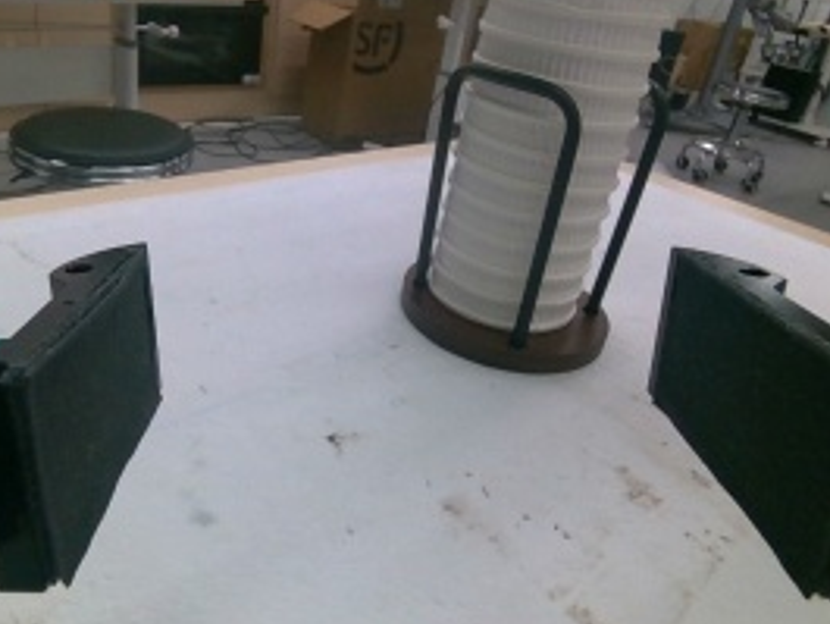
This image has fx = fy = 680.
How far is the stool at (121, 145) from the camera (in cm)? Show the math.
Real size: about 29.8 cm
Edge pixels: (10, 145), (192, 145)
Size in the image = 192 - 10 = 182 px
Depth = focal length * real size / size in the image = 680 * 29.8 / 182 = 111.3 cm
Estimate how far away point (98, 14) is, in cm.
196.7
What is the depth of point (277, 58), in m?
2.848
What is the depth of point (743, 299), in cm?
8.8
